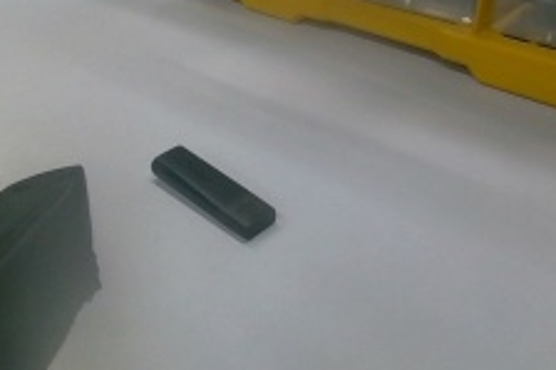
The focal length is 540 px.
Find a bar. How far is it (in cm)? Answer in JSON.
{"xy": [212, 192], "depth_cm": 21.6}
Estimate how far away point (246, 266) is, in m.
0.194
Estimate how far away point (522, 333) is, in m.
0.167
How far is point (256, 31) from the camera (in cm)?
37.1
